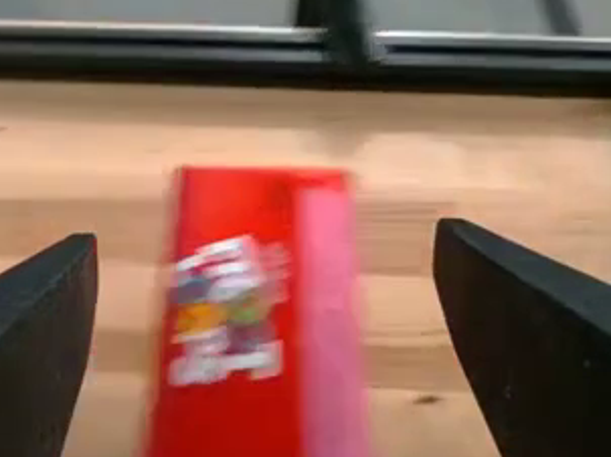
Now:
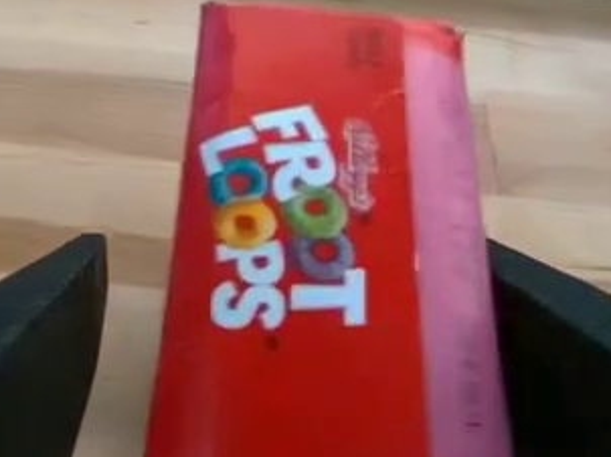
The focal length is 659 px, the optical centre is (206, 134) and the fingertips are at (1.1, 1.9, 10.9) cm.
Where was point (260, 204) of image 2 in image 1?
[208, 304]
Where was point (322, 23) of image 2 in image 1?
[251, 177]
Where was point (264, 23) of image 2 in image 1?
[213, 180]
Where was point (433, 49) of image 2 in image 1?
[326, 190]
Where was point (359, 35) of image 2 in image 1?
[276, 184]
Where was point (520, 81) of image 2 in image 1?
[483, 179]
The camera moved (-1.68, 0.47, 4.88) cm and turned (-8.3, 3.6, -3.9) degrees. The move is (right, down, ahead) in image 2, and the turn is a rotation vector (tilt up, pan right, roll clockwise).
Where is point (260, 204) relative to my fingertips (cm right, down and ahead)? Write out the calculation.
In image 1: (208, 304)
Lens distortion: small
With the camera's turn undone = (208, 304) rotated by (8.3, -3.6, 3.9) degrees = (159, 204)
Parallax in x = 159 − 260 = -101 px
Pixels from centre = 159 − 206 = -47 px
Depth = (focal length × move right − pixels from centre × move ahead) ÷ parallax = (659 × (-1.68) − (-47) × 4.88) ÷ (-101) = (-1107.12 − (-229.36)) ÷ (-101) = -877.76 ÷ (-101) = 8.7 cm
Right of the camera = (x − centre x) × depth ÷ focal length = (260 − 206) × 8.7 ÷ 659 = 0.7 cm
Down from the camera = (y − centre y) × depth ÷ focal length = (204 − 134) × 8.7 ÷ 659 = 0.9 cm
From the fingertips = (right, down, depth) − fingertips = (0.7, 0.9, 8.7) − (1.1, 1.9, 10.9) = (-0.4, -1.0, -2.2) cm
Would closing now pinch that exact spot? maybe
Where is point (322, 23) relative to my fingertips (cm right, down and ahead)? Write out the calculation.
In image 1: (251, 177)
Lens distortion: small
With the camera's turn undone = (251, 177) rotated by (8.3, -3.6, 3.9) degrees = (210, 83)
Parallax in x = 210 − 322 = -112 px
Pixels from centre = 210 − 206 = 4 px
Depth = (focal length × move right − pixels from centre × move ahead) ÷ parallax = (659 × (-1.68) − 4 × 4.88) ÷ (-112) = (-1107.12 − 19.52) ÷ (-112) = -1126.64 ÷ (-112) = 10.1 cm
Right of the camera = (x − centre x) × depth ÷ focal length = (322 − 206) × 10.1 ÷ 659 = 1.8 cm
Down from the camera = (y − centre y) × depth ÷ focal length = (23 − 134) × 10.1 ÷ 659 = -1.7 cm
From the fingertips = (right, down, depth) − fingertips = (1.8, -1.7, 10.1) − (1.1, 1.9, 10.9) = (0.7, -3.6, -0.8) cm
Would closing now pinch that exact spot? no
